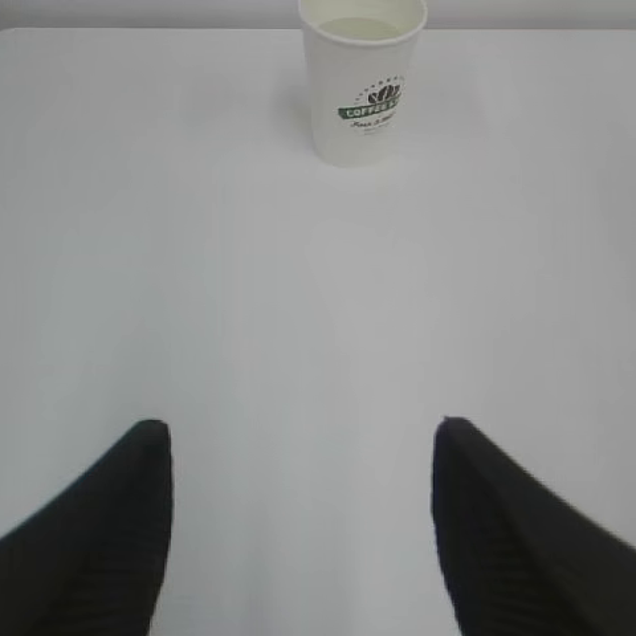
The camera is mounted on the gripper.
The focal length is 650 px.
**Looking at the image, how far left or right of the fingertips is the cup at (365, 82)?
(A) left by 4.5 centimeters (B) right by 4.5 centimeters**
B

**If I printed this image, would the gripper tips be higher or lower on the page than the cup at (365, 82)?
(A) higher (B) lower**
B

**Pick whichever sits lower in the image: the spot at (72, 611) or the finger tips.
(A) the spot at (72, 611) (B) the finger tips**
A

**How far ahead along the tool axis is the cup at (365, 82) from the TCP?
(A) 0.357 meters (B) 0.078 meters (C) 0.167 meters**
A

